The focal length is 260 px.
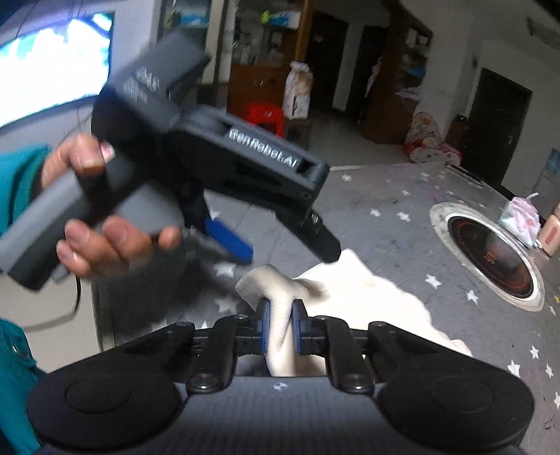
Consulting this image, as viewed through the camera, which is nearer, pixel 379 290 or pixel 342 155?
pixel 379 290

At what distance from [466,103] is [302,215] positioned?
4957 millimetres

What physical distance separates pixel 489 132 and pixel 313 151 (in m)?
3.279

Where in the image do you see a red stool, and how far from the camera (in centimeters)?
(263,116), 178.9 centimeters

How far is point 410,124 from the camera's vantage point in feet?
11.341

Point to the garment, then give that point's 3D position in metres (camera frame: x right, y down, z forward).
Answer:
(368, 294), at (0.083, 0.049, 0.231)

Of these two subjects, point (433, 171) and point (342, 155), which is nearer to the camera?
point (433, 171)

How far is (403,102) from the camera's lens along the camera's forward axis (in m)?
3.171

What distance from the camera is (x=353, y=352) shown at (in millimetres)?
69

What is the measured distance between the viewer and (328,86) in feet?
14.111

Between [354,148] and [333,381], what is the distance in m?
3.259

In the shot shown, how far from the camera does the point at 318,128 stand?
3479mm

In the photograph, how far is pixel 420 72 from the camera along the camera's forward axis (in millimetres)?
2936

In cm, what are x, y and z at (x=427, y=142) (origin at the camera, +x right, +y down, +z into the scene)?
(218.0, -148.4, 320.1)

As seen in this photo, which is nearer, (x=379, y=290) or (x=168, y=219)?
(x=168, y=219)

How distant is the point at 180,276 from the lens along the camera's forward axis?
0.770 feet

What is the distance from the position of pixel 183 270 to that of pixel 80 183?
149 millimetres

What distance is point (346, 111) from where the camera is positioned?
432.4cm

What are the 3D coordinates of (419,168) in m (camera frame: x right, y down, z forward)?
(0.408, -0.215, 0.659)
